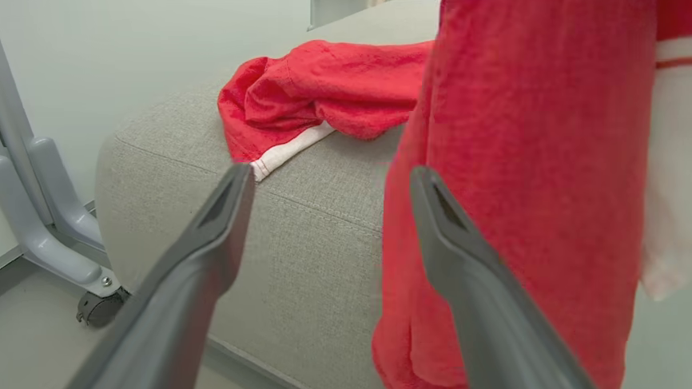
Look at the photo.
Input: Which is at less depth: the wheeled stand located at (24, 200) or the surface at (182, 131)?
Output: The surface at (182, 131).
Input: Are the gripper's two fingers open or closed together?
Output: The gripper's two fingers are open, with a wide gap between them.
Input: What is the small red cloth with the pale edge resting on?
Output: It is resting on a grey, fabric-covered piece of furniture with a rounded edge.
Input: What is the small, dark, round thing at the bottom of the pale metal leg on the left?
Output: A caster wheel
